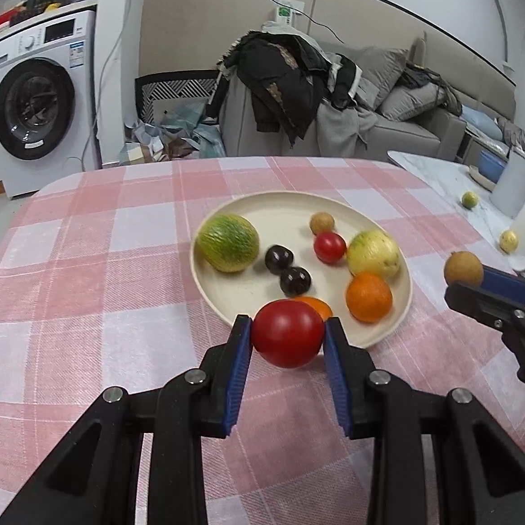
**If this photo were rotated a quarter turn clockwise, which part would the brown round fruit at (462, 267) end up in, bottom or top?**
bottom

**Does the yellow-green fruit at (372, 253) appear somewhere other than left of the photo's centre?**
yes

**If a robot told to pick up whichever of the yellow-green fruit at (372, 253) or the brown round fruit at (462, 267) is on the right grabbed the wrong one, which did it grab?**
the yellow-green fruit

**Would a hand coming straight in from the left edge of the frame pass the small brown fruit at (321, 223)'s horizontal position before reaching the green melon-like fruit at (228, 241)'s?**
no

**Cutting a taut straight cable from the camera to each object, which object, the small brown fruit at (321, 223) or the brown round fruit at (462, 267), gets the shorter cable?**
the brown round fruit

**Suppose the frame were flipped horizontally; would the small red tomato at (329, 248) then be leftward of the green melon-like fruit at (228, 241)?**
yes

